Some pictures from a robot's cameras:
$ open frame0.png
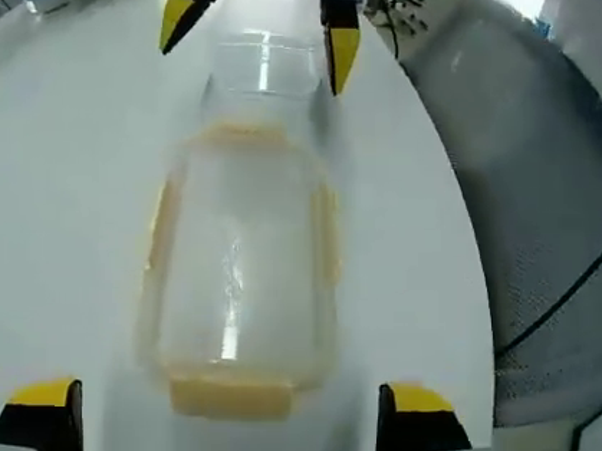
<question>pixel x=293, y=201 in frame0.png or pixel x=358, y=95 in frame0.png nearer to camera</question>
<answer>pixel x=293, y=201 in frame0.png</answer>
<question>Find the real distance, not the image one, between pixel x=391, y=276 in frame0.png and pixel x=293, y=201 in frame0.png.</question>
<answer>0.084 m</answer>
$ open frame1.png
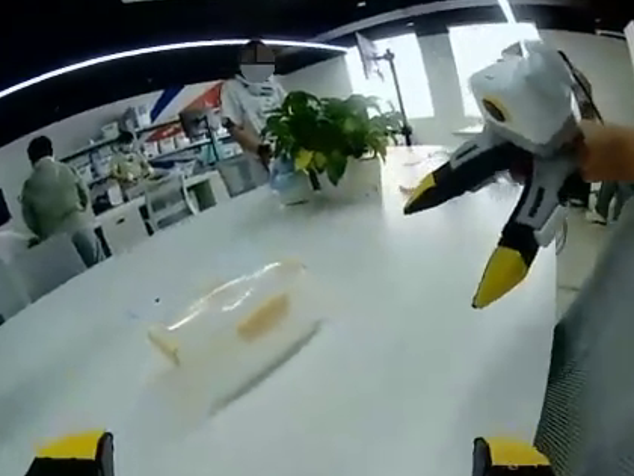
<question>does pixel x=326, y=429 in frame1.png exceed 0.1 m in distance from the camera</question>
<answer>yes</answer>
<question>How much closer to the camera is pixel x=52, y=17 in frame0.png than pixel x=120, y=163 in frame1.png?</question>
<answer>3.206 m</answer>
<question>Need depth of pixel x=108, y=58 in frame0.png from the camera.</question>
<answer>0.290 m</answer>
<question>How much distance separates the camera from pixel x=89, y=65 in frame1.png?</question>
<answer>3.652 m</answer>
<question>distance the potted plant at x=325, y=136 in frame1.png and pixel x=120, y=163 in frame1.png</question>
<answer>3.903 m</answer>
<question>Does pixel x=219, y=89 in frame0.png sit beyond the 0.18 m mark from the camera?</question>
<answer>yes</answer>
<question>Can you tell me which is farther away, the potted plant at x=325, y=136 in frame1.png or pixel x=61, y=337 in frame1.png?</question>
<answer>the potted plant at x=325, y=136 in frame1.png</answer>
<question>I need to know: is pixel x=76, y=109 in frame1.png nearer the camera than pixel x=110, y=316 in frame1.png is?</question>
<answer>no</answer>
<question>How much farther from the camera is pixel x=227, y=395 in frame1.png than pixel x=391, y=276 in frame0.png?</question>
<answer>0.091 m</answer>
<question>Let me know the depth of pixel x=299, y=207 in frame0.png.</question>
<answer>0.210 m</answer>
